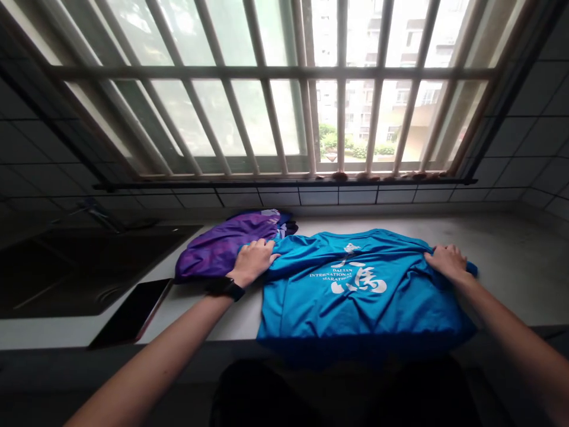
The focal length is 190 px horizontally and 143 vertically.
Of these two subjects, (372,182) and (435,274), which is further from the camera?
(372,182)

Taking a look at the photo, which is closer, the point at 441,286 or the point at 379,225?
the point at 441,286

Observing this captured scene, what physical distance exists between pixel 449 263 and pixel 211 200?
0.838 metres

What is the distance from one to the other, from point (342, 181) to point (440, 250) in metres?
0.425

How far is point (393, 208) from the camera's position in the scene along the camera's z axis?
692mm

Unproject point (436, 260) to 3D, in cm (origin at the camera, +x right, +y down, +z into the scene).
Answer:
(35.7, 14.9, 36.3)

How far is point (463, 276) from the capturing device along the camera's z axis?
0.294 m

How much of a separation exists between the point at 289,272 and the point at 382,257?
10.11 inches

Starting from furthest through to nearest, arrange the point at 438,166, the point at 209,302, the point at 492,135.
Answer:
1. the point at 438,166
2. the point at 492,135
3. the point at 209,302

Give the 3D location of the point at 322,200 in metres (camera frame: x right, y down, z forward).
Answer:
(0.149, -0.069, 0.727)

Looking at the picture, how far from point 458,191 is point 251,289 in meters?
0.830

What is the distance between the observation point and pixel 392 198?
658 millimetres

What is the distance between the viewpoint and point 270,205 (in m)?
0.787

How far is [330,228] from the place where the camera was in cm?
66.1

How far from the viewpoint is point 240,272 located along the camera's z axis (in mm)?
406

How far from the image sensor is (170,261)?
0.633 meters

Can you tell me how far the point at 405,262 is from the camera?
42.8 cm

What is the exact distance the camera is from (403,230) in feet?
1.919

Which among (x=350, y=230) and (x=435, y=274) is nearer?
(x=435, y=274)

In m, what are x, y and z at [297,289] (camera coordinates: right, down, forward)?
(0.030, 0.233, 0.432)

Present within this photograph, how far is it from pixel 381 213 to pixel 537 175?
1.931ft

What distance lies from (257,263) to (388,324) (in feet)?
1.010

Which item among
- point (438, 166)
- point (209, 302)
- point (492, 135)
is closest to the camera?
point (209, 302)
